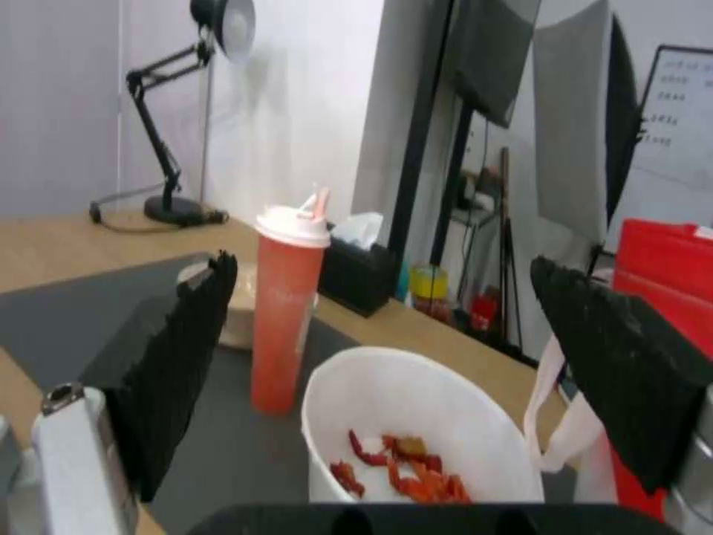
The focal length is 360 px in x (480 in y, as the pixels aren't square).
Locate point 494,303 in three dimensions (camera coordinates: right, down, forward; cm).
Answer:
(107.2, 21.6, 282.7)

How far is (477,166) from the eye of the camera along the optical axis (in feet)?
8.845

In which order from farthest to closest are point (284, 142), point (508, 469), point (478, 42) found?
point (284, 142)
point (478, 42)
point (508, 469)

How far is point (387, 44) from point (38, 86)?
3.328ft

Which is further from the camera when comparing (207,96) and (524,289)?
(524,289)

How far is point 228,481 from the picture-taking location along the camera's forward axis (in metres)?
0.394

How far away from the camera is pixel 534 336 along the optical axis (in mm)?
2871

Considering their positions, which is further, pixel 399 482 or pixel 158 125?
pixel 158 125

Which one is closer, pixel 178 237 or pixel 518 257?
pixel 178 237

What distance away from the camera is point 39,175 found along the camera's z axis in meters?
1.090

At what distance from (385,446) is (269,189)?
2.415 ft

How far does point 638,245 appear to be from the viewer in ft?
0.515

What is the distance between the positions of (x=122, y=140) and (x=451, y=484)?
1.355m

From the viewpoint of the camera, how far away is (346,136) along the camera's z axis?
89.9 cm

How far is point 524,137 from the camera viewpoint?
2.676 m

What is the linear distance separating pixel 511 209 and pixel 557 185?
3.715 feet

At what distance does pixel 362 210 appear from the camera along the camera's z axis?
3.211 ft

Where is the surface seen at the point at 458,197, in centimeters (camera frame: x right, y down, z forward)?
(56.5, -29.2, 201.9)

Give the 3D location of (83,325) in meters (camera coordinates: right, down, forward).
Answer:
(-0.406, 0.066, 0.532)

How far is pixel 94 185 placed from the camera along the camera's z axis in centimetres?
122.3

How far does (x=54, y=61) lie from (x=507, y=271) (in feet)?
8.648

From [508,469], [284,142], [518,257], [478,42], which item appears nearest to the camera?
[508,469]

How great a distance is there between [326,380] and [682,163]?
2.453m
